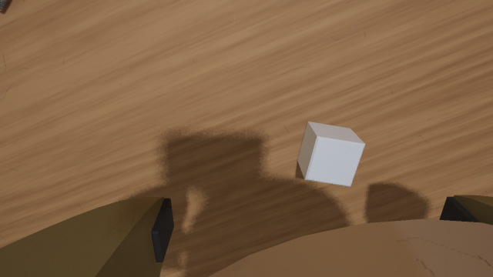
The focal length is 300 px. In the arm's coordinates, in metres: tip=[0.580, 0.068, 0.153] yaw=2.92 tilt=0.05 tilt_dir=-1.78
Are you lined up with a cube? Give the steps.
Cube: pixel (330, 154)
Going straight down, the gripper lands at: (284, 142)
Error right in the picture ~ 0.018 m
Error up in the picture ~ 0.004 m
Picture right, in the arm's axes = (cos(yaw), sin(yaw)) = (cos(2.92), sin(2.92)) = (-0.976, 0.220)
Picture up, in the arm's axes = (-sin(yaw), cos(yaw)) = (-0.220, -0.976)
Move = error right * picture right + error up * picture up = 0.018 * (-0.976, 0.220) + 0.004 * (-0.220, -0.976) = (-0.018, 0.000) m
Goal = tip + move = (0.580, 0.068) + (-0.018, 0.000) = (0.562, 0.068) m
Distance to move = sqrt((-0.018)**2 + 0.000**2) = 0.018 m
Lined up (within 0.02 m)? 0.018 < 0.02, so yes
